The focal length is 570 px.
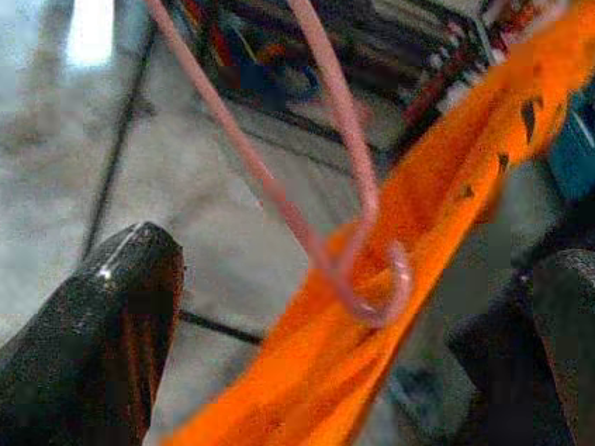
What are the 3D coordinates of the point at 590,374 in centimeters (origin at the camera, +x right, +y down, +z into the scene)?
(4.3, 2.3, 8.3)

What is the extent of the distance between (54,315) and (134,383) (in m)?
0.016

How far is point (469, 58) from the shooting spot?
121.6 cm

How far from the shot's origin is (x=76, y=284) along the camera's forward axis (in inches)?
3.03

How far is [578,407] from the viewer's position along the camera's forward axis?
0.283 ft

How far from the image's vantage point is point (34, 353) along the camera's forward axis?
0.215ft

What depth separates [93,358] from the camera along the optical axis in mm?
66

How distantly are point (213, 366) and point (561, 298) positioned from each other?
0.890m

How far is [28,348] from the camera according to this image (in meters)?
0.066

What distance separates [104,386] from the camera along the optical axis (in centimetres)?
7.0

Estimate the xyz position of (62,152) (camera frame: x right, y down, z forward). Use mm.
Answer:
(-471, -140, 1164)

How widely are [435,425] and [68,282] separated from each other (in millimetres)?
982

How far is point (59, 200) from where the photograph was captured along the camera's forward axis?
107.0cm

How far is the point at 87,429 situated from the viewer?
67 millimetres

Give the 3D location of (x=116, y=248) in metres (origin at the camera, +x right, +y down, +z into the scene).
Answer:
(-0.027, 0.004, 0.087)

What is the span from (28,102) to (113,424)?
1.315 metres

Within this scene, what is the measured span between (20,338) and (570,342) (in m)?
0.079

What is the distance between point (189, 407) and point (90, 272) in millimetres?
854
